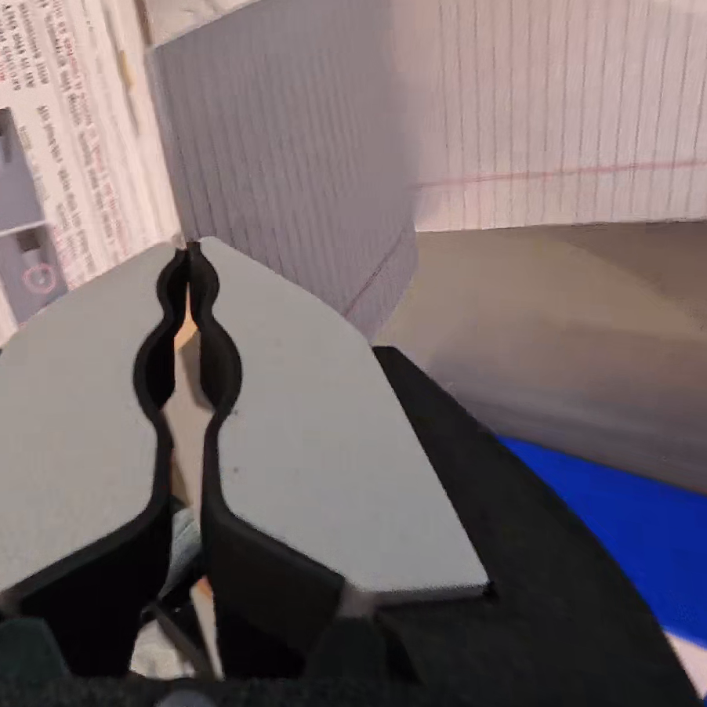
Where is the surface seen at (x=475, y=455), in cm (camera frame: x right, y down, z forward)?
(1.3, 1.2, 8.6)

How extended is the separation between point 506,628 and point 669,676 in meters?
0.013

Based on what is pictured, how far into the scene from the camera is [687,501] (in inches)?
15.11

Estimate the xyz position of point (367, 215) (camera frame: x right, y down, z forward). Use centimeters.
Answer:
(0.2, -4.9, 22.3)

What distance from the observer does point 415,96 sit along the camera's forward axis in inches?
10.53

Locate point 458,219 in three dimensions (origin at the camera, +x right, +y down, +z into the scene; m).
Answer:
(0.043, -0.063, 0.301)

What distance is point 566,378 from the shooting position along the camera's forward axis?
40.1 cm

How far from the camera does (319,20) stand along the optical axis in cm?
17.5

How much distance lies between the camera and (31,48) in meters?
0.277

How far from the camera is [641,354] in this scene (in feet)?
1.211

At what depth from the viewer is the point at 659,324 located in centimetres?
35.7

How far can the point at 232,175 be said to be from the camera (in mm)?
143

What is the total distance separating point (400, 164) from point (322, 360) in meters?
0.175

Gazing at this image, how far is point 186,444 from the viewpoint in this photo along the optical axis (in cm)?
74.7
